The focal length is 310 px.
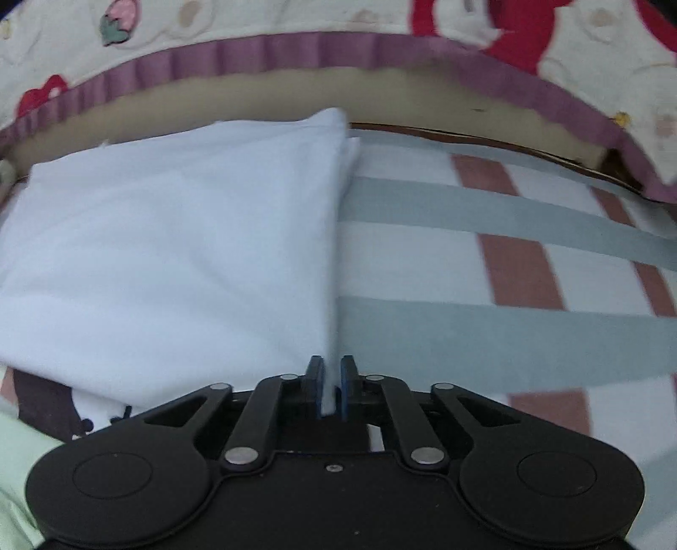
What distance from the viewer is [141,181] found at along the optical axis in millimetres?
272

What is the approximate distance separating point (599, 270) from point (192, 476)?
13.04 inches

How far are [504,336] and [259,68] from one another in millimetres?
361

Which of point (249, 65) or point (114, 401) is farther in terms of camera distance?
point (249, 65)

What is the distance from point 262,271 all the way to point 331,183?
0.335 ft

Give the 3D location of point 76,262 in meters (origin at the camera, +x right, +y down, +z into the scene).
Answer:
(-0.222, -0.029, 0.206)

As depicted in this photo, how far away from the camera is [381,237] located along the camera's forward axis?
237 millimetres

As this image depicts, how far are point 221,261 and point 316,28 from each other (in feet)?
0.88

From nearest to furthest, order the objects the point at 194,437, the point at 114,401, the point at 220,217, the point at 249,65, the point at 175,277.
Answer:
1. the point at 194,437
2. the point at 114,401
3. the point at 175,277
4. the point at 220,217
5. the point at 249,65

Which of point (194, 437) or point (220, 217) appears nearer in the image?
point (194, 437)

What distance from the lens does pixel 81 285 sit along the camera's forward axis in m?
0.18

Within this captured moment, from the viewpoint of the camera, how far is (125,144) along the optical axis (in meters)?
0.33

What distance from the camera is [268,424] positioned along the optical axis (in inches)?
2.68

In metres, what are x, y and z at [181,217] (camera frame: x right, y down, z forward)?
(-0.122, -0.063, 0.231)

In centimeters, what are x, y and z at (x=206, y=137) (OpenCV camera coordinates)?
(-14.9, -18.6, 31.9)

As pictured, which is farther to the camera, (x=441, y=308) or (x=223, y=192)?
(x=223, y=192)

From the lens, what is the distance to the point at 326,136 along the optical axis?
0.28 m

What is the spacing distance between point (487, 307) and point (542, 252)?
9.2cm

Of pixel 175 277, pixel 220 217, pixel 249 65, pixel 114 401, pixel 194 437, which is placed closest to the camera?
pixel 194 437

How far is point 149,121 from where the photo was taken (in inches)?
13.46

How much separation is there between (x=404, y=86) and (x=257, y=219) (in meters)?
0.24

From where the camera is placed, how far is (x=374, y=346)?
18.9cm

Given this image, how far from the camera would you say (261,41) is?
10.18 inches
